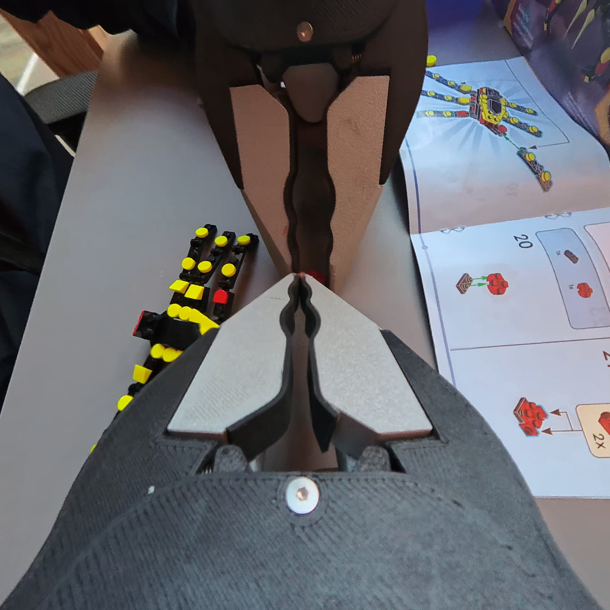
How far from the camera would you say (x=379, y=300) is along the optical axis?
6.28 inches

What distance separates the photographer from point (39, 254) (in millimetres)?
234

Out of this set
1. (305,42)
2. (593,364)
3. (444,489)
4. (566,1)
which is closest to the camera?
(444,489)

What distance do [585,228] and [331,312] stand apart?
14.9cm

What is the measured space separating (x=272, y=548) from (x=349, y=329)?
2.50 inches

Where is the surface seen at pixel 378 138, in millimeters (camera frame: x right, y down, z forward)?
(32, -72, 120)

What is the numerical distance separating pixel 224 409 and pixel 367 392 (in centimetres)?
3.7

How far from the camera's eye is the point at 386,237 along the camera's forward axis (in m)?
0.172

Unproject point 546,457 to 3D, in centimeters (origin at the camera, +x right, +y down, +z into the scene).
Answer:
(10.4, 6.6, 12.2)

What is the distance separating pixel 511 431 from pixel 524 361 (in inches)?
1.31

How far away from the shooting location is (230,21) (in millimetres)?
106

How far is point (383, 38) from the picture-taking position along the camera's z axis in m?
0.107

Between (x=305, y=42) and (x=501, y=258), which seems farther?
(x=501, y=258)

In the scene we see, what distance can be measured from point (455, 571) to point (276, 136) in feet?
0.476

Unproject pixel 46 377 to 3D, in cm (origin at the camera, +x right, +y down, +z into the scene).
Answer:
(-17.2, 4.8, 18.3)

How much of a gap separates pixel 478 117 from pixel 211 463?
0.226 metres

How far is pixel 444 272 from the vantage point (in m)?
0.154

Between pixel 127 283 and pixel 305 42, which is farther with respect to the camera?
pixel 127 283

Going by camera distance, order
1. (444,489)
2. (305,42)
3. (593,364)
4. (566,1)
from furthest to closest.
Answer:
(566,1) > (593,364) > (305,42) > (444,489)

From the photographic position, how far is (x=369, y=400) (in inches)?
2.82

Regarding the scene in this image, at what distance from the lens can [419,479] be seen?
5.6cm

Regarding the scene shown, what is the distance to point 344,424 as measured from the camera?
68 mm
